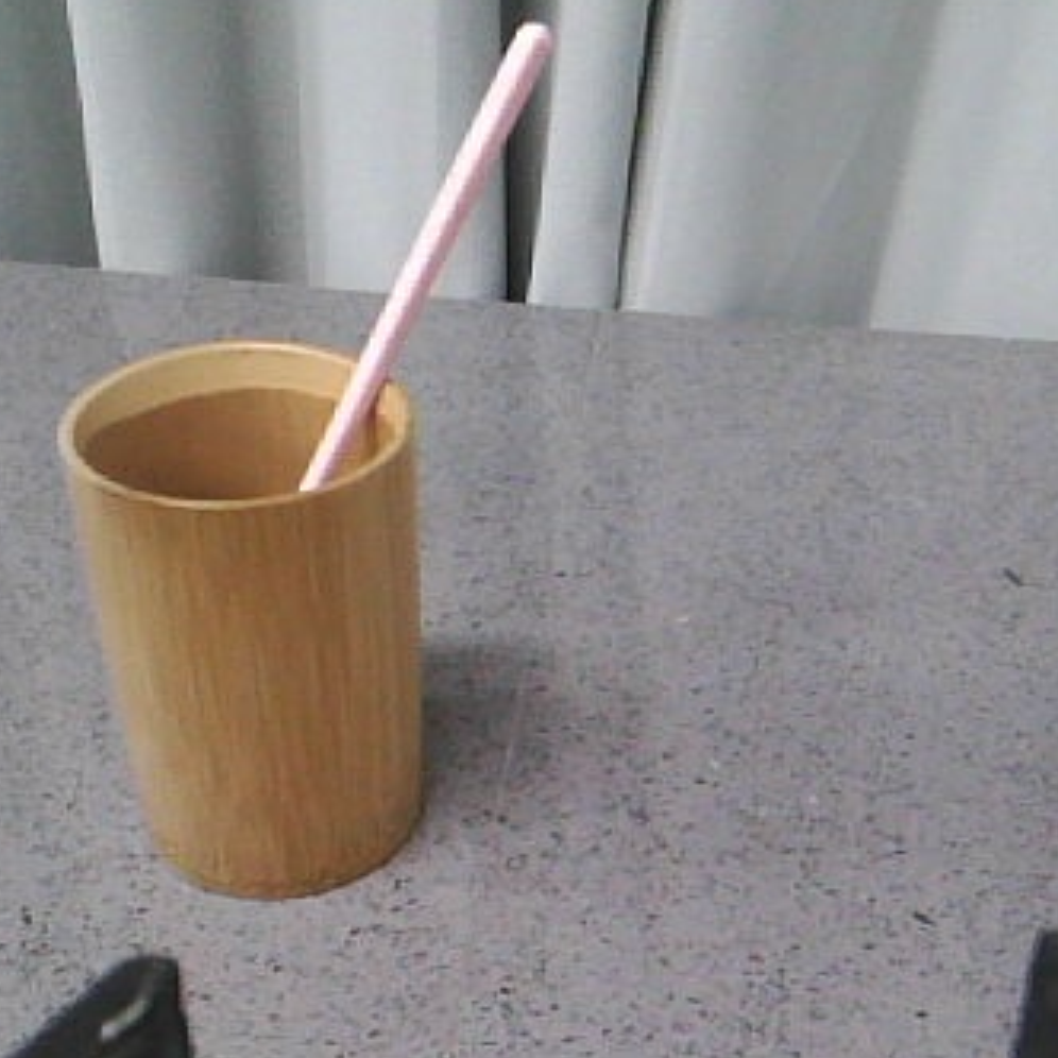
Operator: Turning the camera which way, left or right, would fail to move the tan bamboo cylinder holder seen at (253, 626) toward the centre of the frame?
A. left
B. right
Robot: B. right
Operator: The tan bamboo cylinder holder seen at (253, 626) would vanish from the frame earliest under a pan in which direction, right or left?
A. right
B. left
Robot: A. right
